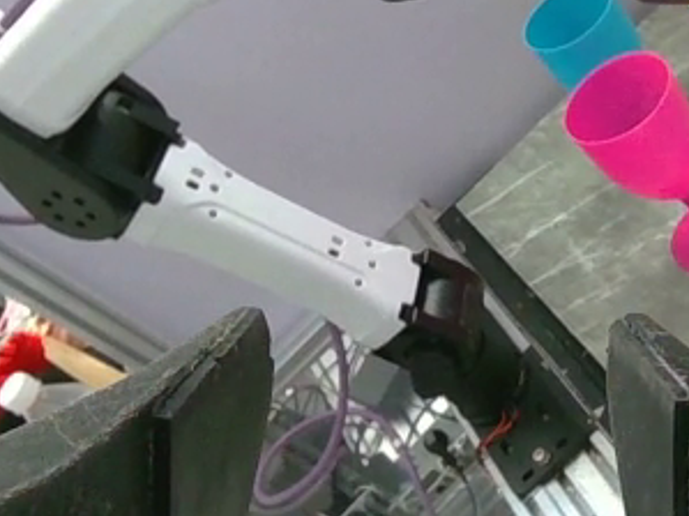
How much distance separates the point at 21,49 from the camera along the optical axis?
49.8cm

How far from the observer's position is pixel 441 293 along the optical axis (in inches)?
25.88

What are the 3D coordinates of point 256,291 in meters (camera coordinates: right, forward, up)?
(-0.089, 0.982, -0.034)

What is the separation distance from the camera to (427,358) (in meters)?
0.67

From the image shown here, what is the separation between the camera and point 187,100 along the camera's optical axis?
863 mm

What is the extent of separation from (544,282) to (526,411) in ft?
0.44

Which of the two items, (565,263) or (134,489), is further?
(565,263)

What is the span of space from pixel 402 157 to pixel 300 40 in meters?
0.17

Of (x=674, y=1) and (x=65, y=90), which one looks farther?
(x=65, y=90)

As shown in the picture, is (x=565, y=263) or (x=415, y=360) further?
(x=565, y=263)

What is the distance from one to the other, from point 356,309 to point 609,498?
566 millimetres

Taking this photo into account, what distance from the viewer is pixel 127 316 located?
3.120 feet

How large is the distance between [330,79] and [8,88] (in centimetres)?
41.8

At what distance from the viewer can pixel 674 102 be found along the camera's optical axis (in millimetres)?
571

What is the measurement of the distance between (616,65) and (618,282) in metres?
0.19

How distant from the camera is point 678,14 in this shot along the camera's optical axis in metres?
0.87

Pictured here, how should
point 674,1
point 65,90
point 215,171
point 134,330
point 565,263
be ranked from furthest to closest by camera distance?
point 134,330 > point 565,263 > point 215,171 > point 65,90 > point 674,1

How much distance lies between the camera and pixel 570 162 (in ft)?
2.81

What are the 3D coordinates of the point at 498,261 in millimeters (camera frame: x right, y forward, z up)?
(147, 850, -3)

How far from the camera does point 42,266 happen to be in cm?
89.8

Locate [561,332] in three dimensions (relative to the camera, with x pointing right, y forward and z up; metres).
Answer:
(0.180, 0.737, -0.062)

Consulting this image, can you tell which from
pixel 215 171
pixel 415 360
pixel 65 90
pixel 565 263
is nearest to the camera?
pixel 65 90

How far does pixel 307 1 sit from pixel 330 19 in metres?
0.03
